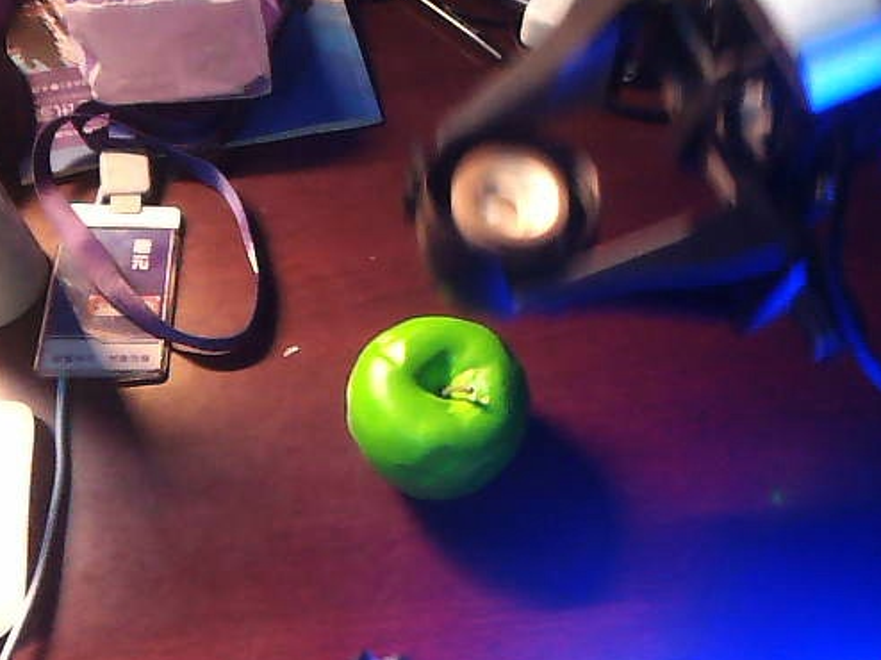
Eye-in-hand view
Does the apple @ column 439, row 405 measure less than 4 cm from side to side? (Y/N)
N.
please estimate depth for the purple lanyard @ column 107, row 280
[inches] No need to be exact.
17 in.
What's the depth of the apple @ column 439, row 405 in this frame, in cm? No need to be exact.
33 cm.
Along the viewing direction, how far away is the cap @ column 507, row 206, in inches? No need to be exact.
11 in.
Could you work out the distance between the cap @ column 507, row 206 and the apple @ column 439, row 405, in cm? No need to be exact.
10 cm.
